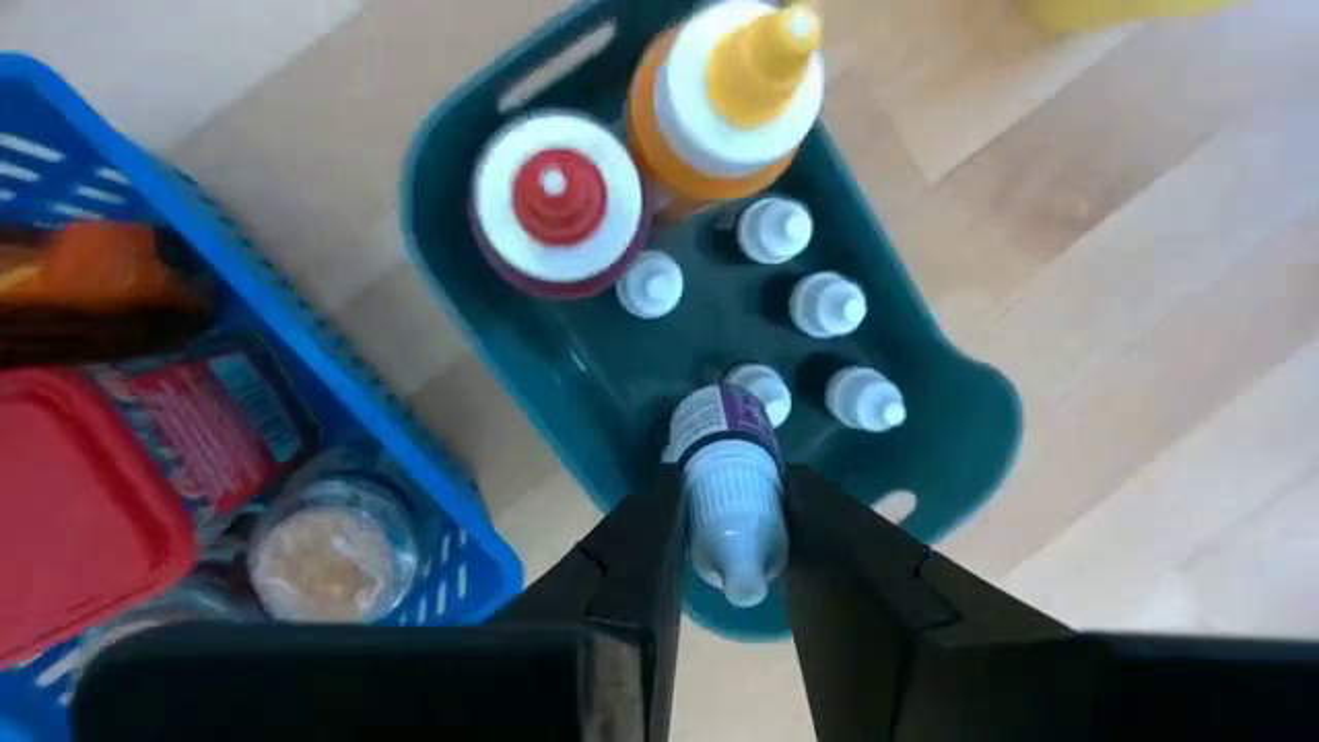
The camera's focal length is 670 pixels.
Does a leftward nudge carry the white cap at (862,398) toward the centre or away from the centre of the image? -> toward the centre
With one ping from a sonar on the camera, would it pick up the echo off the white cap at (862,398) after the one off the orange bottle at (726,95)? -> yes
With equal real widths, which would appear narrower in the image: the orange bottle at (726,95) or the small white-capped bottle at (827,301)? -> the small white-capped bottle
